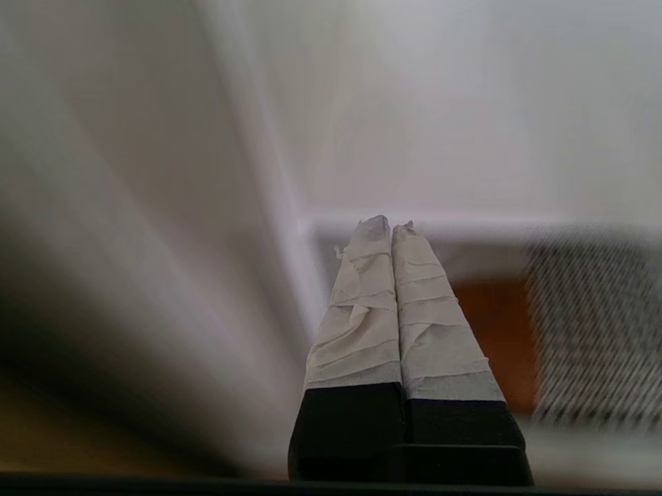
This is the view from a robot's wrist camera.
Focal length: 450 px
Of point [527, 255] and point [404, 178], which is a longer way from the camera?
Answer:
Point [527, 255]
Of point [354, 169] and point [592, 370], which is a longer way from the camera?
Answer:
Point [592, 370]
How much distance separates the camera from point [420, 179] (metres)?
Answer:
0.429 metres
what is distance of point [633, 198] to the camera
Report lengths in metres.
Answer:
0.385 metres
